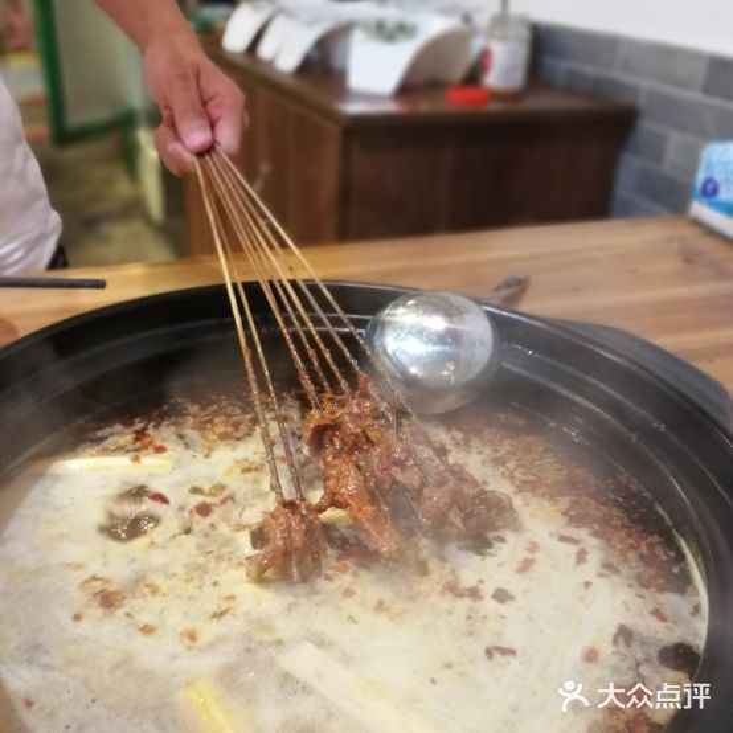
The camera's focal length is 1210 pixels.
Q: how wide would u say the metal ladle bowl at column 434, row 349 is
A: ~92 mm
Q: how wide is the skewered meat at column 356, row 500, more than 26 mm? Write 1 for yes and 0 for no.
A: 1
